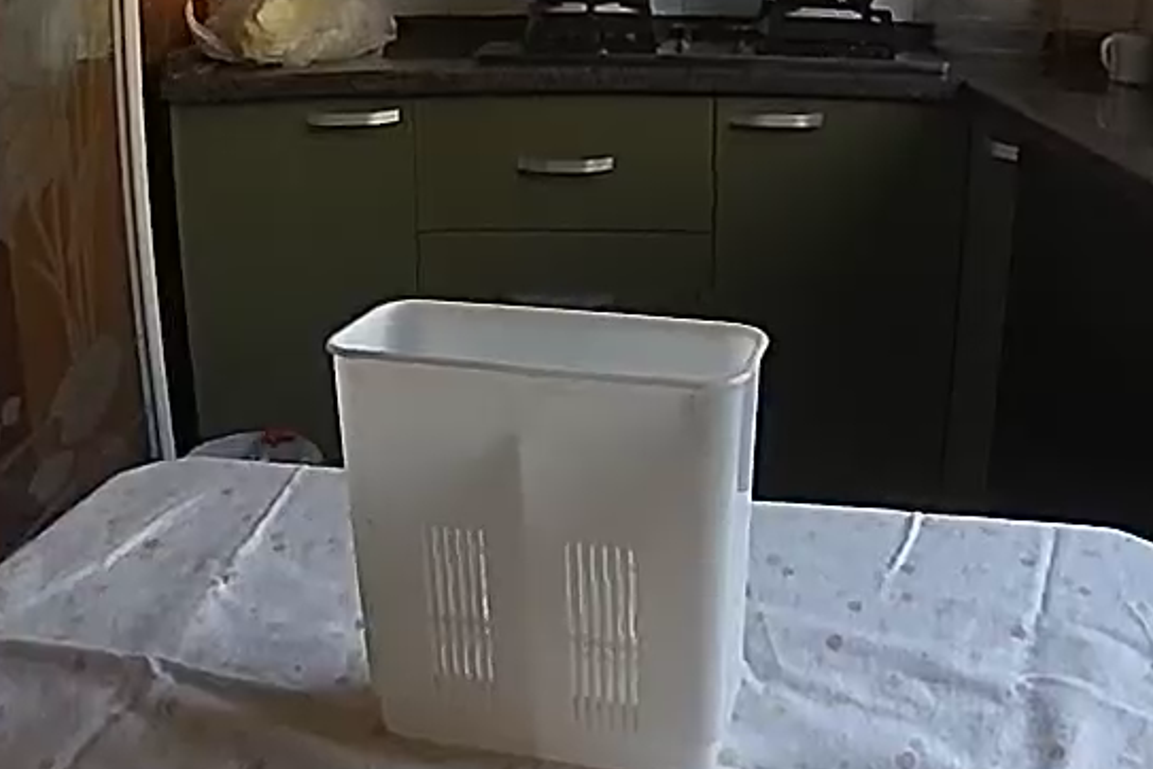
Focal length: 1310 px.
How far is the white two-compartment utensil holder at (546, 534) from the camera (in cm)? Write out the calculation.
Real size: about 14.3 cm
Edges: (348, 525), (750, 556)
Size in the image = sqrt((750 - 348)^2 + (556 - 525)^2) = 403 px
Distance = focal length * real size / size in the image = 1310 * 14.3 / 403 = 46.5 cm
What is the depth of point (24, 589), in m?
0.575
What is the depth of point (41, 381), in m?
1.573
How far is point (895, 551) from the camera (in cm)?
64.7
